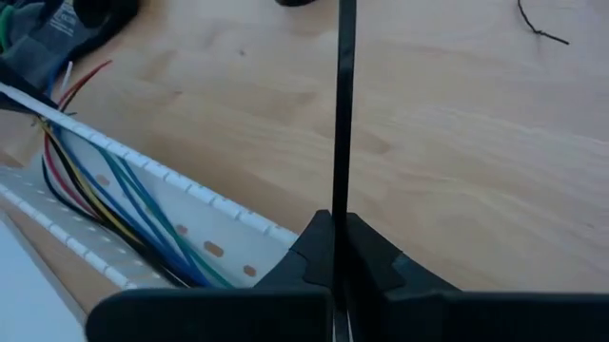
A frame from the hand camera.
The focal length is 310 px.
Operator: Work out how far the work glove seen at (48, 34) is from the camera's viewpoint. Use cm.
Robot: 37.9 centimetres.
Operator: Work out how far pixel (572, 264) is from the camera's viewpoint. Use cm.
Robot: 13.9 centimetres.
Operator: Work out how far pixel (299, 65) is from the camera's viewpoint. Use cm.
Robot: 24.5 centimetres.
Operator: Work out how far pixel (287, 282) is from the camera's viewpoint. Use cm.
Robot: 6.1 centimetres.
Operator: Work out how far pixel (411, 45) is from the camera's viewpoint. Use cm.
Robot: 21.7 centimetres.
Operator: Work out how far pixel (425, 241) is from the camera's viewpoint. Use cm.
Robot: 16.3 centimetres.
